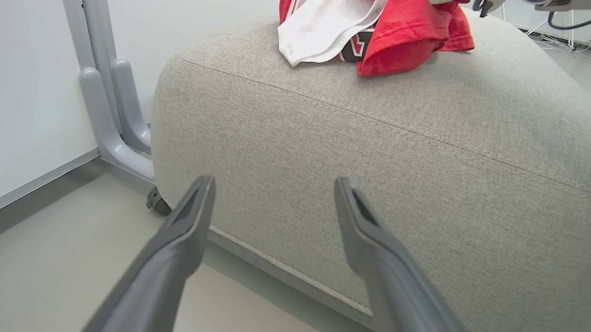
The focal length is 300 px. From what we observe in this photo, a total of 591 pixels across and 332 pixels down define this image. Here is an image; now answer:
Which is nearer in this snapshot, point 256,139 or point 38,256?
point 256,139

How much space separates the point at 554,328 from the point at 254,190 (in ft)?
0.997

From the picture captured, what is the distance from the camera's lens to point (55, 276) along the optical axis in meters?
0.418

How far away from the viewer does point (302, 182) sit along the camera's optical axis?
11.94 inches

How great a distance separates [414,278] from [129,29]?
2.159ft

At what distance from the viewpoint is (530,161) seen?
255mm

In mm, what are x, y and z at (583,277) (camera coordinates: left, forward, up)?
(-231, 248, -90)

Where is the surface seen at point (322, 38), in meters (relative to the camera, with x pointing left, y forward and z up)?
(-0.027, 0.315, 0.132)

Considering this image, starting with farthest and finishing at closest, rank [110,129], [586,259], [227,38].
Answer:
[110,129] > [227,38] > [586,259]

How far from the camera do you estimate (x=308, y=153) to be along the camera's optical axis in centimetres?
29.2

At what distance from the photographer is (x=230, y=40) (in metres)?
0.362

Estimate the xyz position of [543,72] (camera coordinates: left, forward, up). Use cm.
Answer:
(-29.8, 37.9, 11.2)

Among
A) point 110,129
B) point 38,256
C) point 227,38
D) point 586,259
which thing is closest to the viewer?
point 586,259

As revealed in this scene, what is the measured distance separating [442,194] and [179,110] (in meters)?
0.289

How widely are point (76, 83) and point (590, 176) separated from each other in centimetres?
68.0

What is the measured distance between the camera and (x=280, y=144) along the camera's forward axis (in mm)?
302

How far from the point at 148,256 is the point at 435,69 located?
1.111 feet

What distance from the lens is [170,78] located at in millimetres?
355

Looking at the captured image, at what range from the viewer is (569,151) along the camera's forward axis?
258 millimetres

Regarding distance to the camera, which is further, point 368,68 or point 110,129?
point 110,129

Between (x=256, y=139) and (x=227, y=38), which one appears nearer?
(x=256, y=139)

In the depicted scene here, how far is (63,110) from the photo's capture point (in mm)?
481

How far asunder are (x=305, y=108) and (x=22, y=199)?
59.9 centimetres
